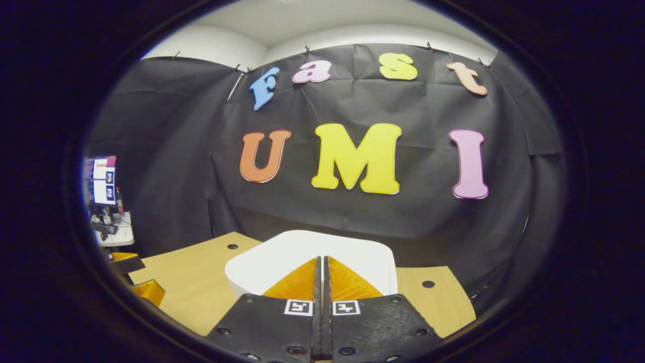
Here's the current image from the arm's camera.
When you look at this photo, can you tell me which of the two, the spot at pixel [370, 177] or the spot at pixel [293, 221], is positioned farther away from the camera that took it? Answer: spot at pixel [293, 221]
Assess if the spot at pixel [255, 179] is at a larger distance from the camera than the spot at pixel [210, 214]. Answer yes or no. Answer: no
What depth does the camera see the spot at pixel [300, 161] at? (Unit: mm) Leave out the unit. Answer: 680
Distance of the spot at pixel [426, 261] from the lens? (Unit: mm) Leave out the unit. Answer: 506
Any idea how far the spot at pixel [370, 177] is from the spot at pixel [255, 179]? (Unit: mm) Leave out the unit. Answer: 552
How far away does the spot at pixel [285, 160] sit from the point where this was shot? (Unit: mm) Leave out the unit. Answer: 706
